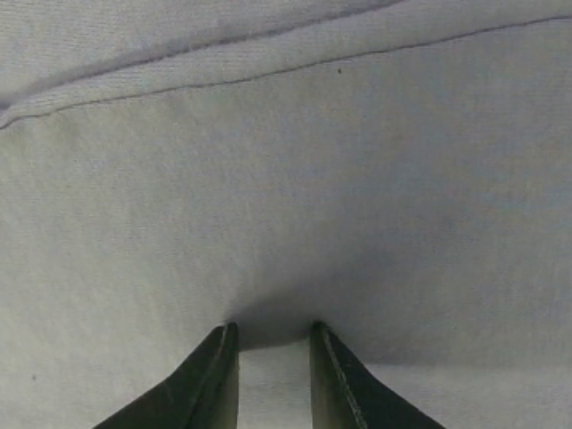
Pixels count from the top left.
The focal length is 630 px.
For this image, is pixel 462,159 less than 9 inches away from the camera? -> yes
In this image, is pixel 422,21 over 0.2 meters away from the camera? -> no
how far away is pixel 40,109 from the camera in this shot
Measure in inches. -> The depth is 5 inches.
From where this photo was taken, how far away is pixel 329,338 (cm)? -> About 13 centimeters.
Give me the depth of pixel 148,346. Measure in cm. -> The camera is 16 centimeters from pixel 148,346.
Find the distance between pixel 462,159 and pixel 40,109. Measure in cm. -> I get 8 centimeters.
